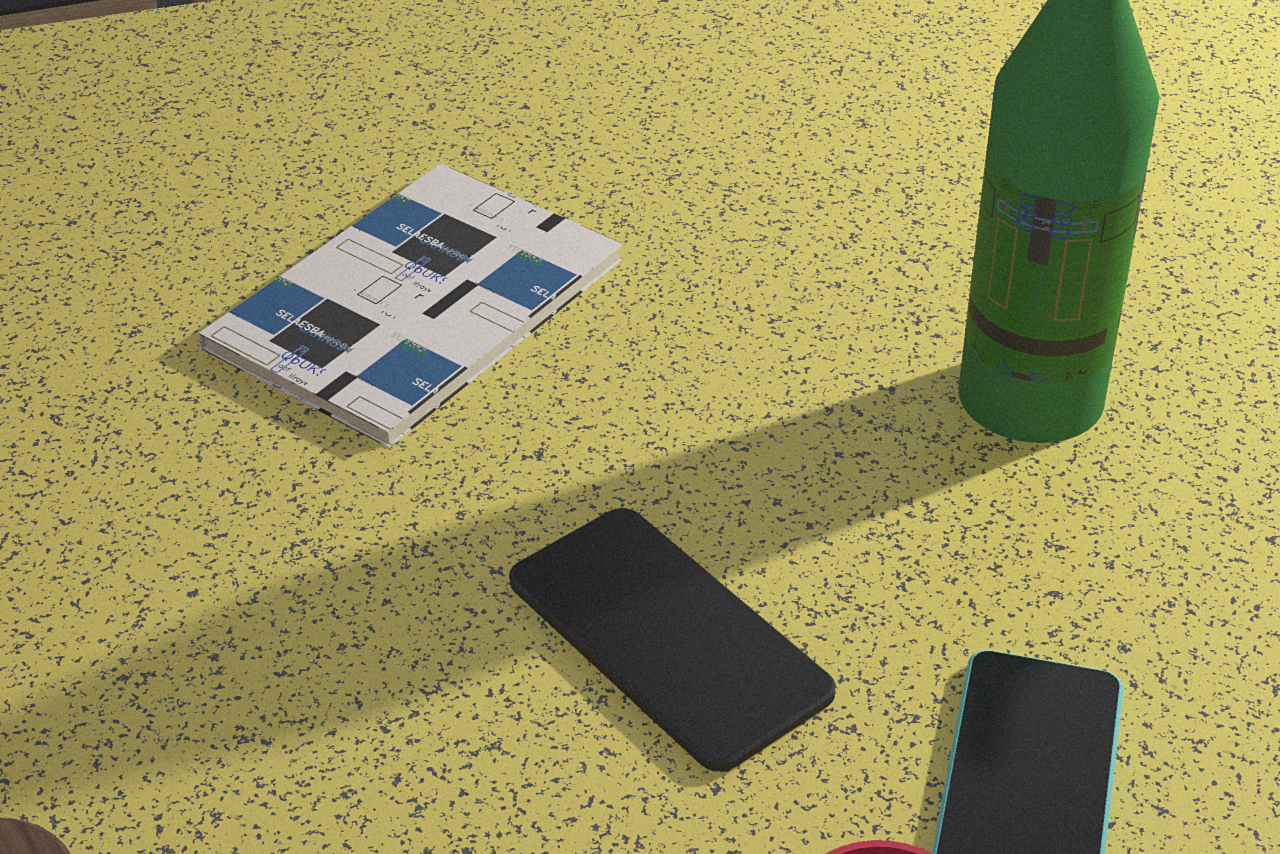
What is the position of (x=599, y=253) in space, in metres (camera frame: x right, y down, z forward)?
(-0.023, -0.097, 1.196)

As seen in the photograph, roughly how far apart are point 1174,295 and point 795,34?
1.115ft

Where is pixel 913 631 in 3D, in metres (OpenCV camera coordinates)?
(0.127, 0.095, 0.993)

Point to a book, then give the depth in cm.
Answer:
[411, 302], 116.4 cm

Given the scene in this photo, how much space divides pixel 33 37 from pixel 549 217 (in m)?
0.409

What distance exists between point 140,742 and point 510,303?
335 millimetres

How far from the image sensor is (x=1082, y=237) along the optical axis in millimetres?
1006

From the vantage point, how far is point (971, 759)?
92.5cm

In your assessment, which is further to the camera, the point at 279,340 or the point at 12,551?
the point at 279,340

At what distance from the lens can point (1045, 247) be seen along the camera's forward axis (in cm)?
101.2

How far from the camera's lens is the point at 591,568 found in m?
1.014

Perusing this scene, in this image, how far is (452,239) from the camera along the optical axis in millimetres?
1207

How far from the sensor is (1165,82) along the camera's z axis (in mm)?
1346

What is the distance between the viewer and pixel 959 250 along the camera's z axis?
1215 mm

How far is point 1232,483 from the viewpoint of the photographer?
3.501 ft

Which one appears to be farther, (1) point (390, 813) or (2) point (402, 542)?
(2) point (402, 542)

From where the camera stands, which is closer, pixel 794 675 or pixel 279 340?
pixel 794 675

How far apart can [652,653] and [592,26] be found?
0.566 m
